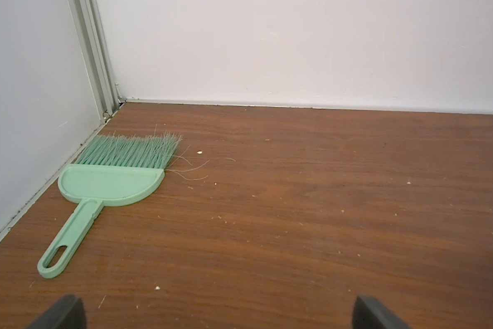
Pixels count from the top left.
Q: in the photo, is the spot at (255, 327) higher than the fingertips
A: No.
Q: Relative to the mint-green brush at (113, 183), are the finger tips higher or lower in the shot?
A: The finger tips are lower in the shot.
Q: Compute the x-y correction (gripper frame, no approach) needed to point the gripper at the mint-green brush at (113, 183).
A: Shift 11.5 cm left and 9.5 cm down.
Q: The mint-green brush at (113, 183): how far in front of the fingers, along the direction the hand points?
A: It's 20.3 cm.
